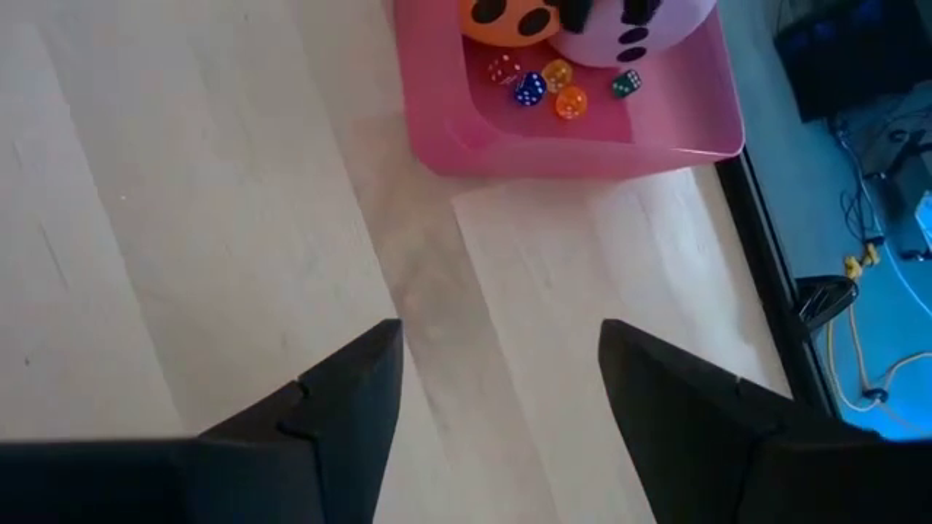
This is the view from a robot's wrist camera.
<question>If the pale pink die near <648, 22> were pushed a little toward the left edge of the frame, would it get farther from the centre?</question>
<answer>no</answer>
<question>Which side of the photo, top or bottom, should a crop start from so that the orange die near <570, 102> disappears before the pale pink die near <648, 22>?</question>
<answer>bottom</answer>
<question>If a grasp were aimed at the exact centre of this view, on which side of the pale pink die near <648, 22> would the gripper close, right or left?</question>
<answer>left</answer>
